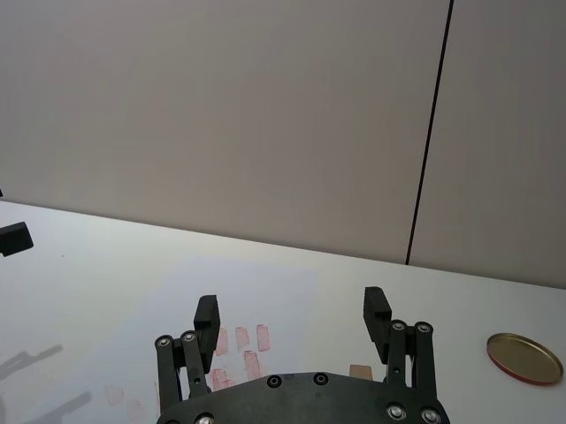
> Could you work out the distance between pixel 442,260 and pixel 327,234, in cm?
17.5
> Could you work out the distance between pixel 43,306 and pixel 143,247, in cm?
16.8
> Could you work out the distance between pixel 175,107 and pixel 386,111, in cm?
32.4
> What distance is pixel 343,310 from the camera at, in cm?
43.5
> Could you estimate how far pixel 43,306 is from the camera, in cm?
43.3
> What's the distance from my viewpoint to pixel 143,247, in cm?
57.3
